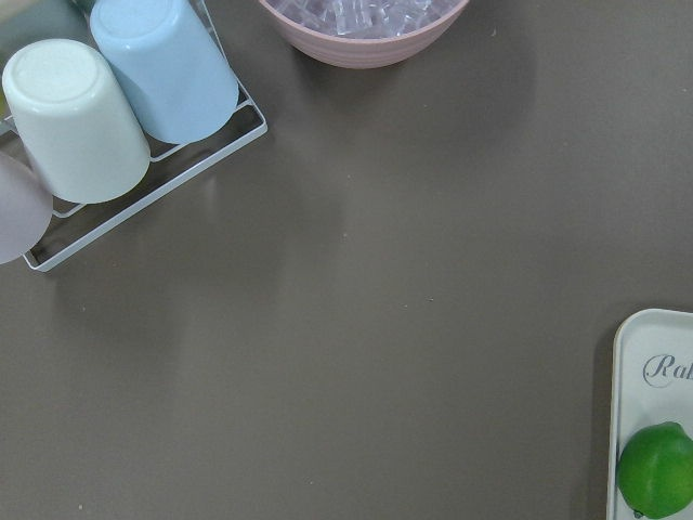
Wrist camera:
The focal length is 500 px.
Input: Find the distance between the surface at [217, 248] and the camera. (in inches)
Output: About 16.6 inches
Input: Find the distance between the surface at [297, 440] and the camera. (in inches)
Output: About 15.6 inches
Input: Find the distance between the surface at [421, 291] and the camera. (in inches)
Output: About 16.5 inches
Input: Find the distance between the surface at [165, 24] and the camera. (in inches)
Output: About 11.1 inches
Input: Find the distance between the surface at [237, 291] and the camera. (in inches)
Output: About 16.3 inches
